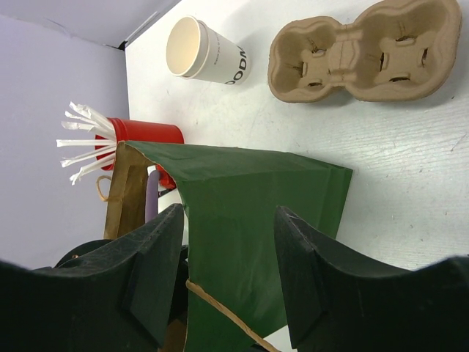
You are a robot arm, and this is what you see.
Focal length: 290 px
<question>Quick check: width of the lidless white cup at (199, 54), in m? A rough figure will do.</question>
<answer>roughly 0.07 meters</answer>
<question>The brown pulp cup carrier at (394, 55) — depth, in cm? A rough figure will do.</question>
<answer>roughly 33 centimeters</answer>
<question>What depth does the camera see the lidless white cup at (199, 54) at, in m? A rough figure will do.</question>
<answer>roughly 0.41 meters</answer>
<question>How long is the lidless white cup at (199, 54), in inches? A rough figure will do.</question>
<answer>roughly 5 inches</answer>
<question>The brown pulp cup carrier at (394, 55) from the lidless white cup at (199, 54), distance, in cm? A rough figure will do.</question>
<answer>roughly 25 centimeters</answer>
